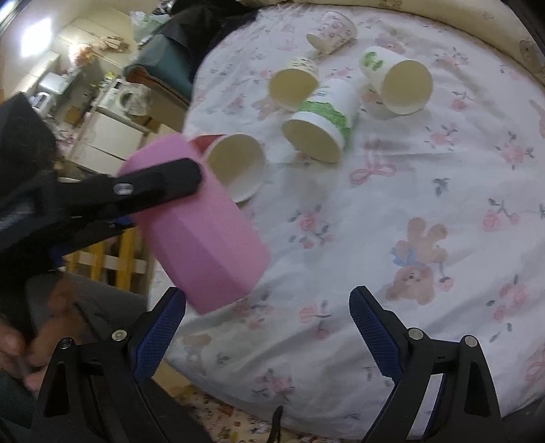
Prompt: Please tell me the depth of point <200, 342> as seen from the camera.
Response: 24.1 centimeters

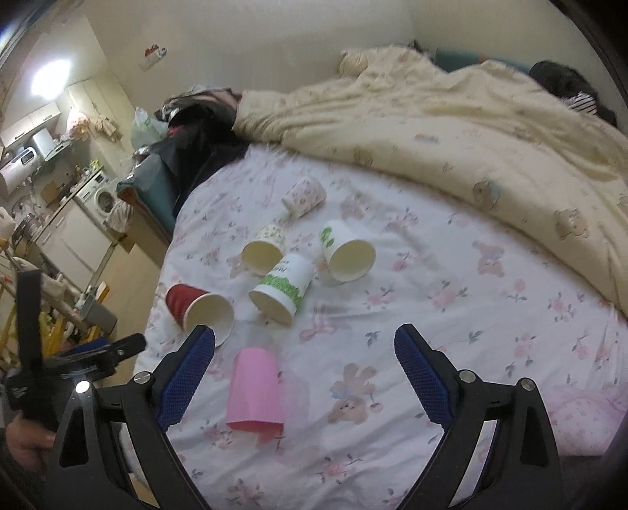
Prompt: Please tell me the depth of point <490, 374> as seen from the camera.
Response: 18.3 centimeters

